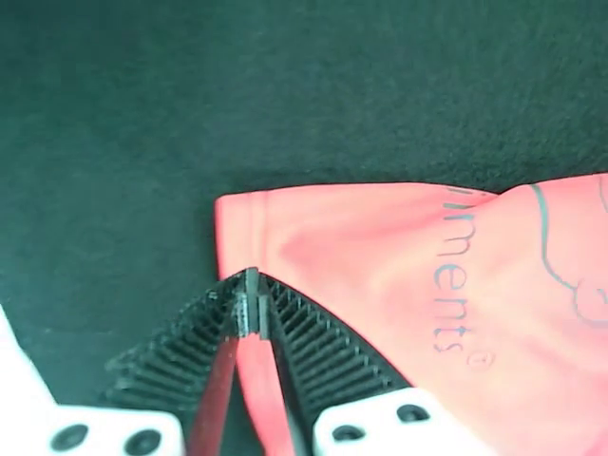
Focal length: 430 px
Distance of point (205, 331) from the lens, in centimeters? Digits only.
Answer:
10.0
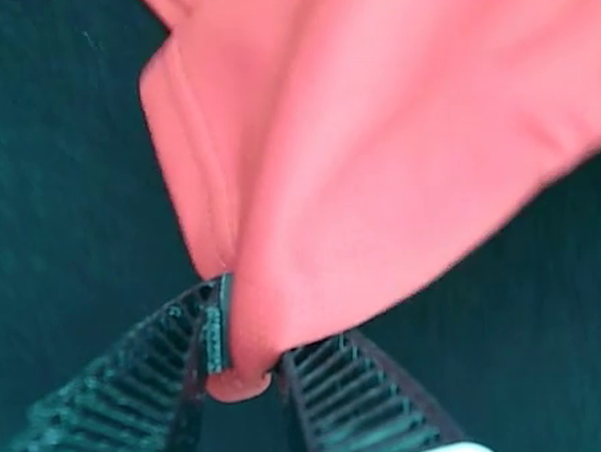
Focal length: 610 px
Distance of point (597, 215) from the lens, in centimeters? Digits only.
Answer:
18.6
